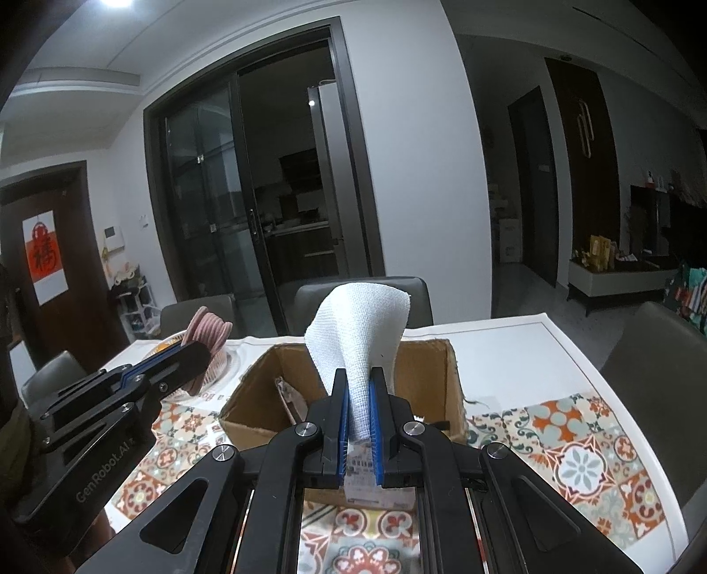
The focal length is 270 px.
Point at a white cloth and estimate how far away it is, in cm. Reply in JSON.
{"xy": [354, 334], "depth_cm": 11.8}
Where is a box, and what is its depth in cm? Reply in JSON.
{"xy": [254, 415], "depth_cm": 28.3}
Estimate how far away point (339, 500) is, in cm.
24.6
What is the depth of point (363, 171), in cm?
124.2
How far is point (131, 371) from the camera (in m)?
0.110
